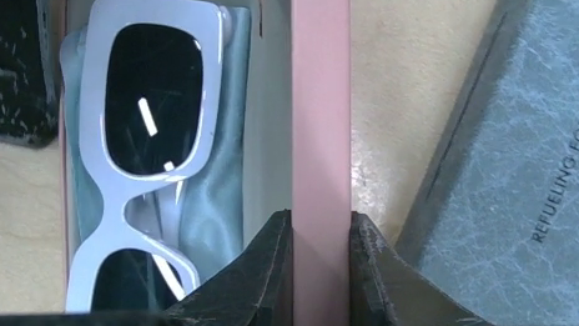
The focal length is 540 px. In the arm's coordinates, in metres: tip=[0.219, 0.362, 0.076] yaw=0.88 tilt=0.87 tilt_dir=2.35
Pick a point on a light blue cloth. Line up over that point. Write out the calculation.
Light blue cloth: at (212, 200)
Where the gripper would land: (320, 254)
Gap right in the picture: about -0.032 m
Gap up in the picture: about 0.014 m
Picture right, in the arm's axes = (cos(yaw), sin(yaw)) = (cos(0.88), sin(0.88)) = (0.637, 0.771)
Picture up, in the arm's axes = (-sin(yaw), cos(yaw)) = (-0.771, 0.637)
Move = gap right * picture right + gap up * picture up = -0.032 * (0.637, 0.771) + 0.014 * (-0.771, 0.637) = (-0.031, -0.016) m
Goal = tip + move = (0.219, 0.362) + (-0.031, -0.016) = (0.188, 0.346) m
Length of the move = sqrt((-0.031)^2 + (-0.016)^2) = 0.035 m
Already lined up (within 0.02 m)? 0.035 >= 0.02, so no
